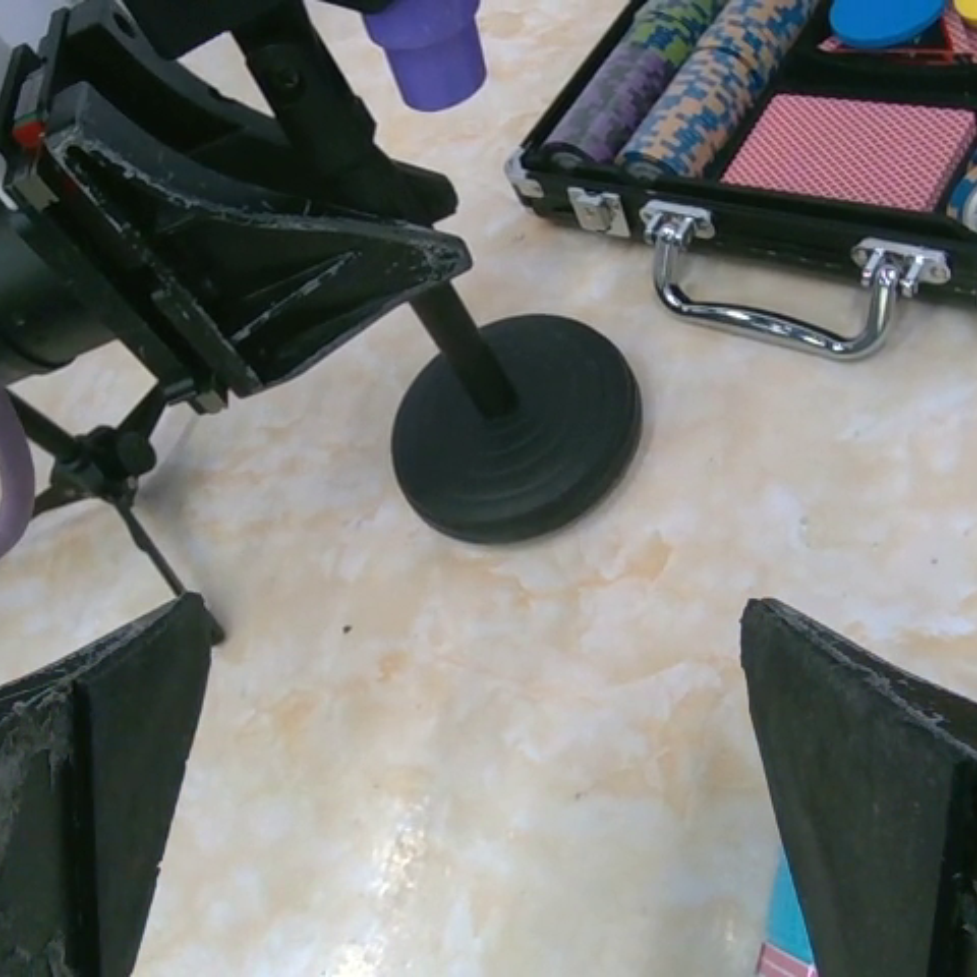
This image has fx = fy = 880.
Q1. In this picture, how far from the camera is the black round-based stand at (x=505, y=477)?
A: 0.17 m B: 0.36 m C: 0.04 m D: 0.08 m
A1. B

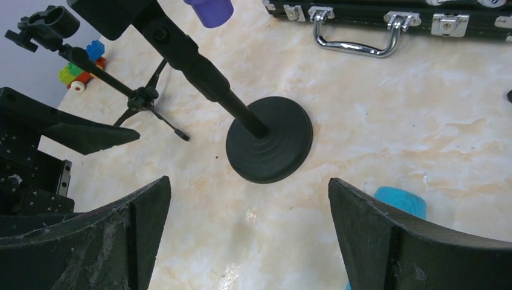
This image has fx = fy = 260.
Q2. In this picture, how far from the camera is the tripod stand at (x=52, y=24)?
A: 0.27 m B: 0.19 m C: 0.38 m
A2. A

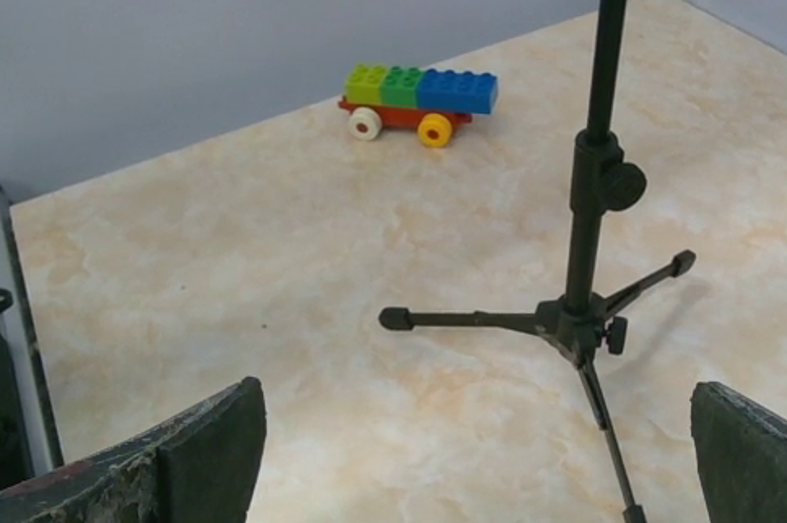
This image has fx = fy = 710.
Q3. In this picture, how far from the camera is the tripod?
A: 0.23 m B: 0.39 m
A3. B

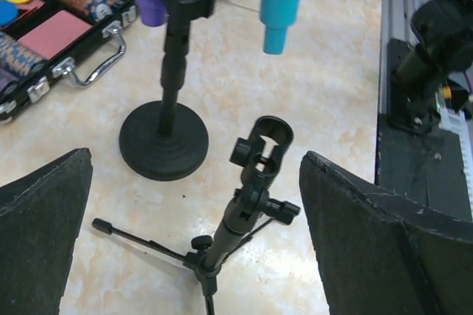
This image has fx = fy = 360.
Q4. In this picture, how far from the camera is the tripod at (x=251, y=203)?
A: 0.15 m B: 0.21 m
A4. B

